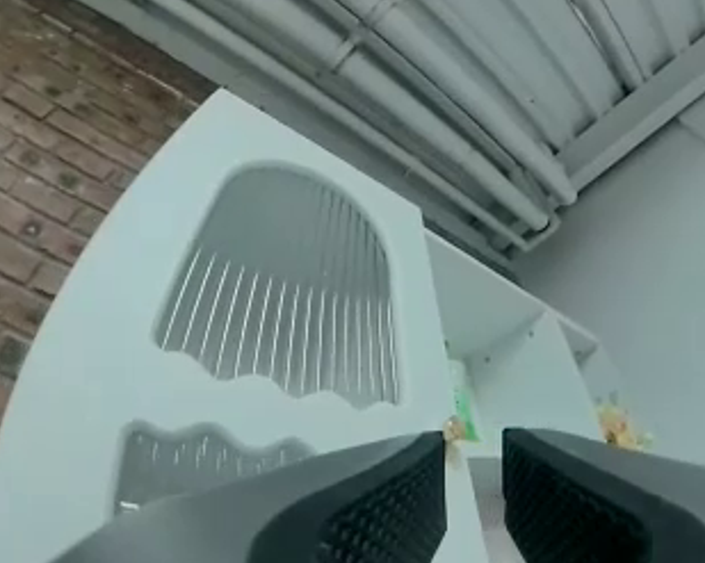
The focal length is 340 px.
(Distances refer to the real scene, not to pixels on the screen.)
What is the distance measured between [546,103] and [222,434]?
1637mm

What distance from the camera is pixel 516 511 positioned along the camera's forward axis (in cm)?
9.3

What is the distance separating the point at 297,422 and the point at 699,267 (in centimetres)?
130.4

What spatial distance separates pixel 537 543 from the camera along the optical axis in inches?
3.17

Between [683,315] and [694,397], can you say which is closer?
[694,397]

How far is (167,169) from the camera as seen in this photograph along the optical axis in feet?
0.888

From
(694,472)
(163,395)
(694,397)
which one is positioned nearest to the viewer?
(694,472)

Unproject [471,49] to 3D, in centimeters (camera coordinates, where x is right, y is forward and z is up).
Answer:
(40.5, 111.4, 90.5)

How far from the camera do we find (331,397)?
9.60 inches

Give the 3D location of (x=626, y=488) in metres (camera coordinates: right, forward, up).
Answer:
(0.057, 0.054, -0.048)

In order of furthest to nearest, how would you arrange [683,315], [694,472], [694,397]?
[683,315], [694,397], [694,472]

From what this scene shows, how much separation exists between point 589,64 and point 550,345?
51.41 inches

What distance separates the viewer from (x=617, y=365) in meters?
0.949

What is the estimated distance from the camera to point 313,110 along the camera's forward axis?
3.390 feet

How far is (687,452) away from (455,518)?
3.403 feet

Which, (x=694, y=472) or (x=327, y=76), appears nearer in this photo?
(x=694, y=472)

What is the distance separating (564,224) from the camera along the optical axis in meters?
1.362

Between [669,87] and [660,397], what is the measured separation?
1304mm

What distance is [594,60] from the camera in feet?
3.467

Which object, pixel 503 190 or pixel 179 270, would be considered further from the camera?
pixel 503 190

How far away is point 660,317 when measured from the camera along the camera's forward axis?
0.857 metres

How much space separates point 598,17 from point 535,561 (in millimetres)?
1642

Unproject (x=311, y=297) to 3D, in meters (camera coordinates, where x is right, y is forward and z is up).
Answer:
(-0.035, 0.303, -0.014)
